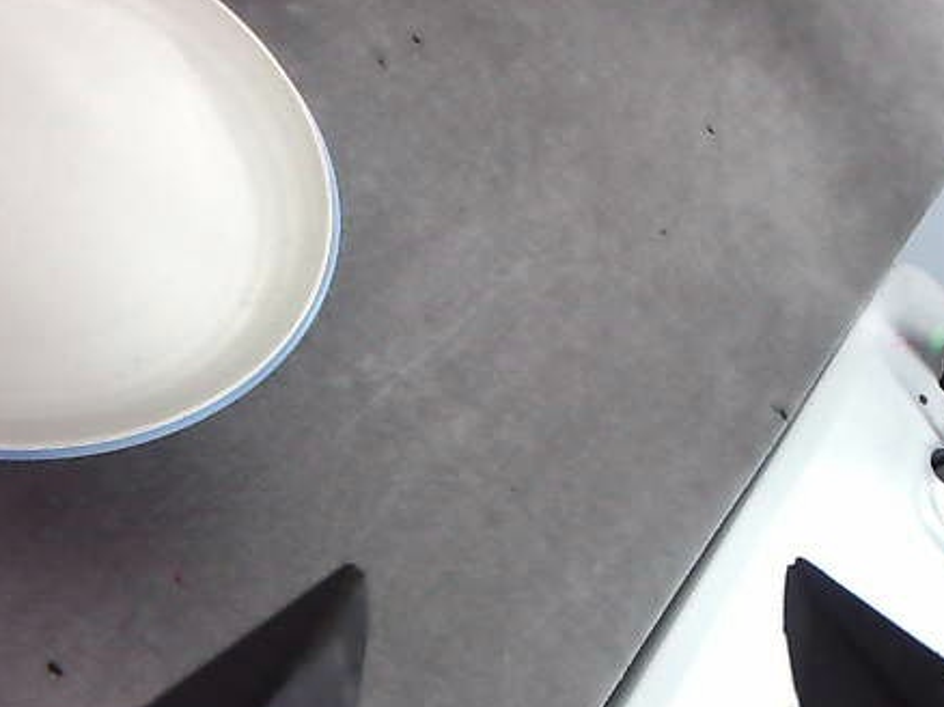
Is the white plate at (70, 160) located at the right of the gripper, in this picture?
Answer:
no
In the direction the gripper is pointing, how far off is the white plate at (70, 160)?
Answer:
0.215 m
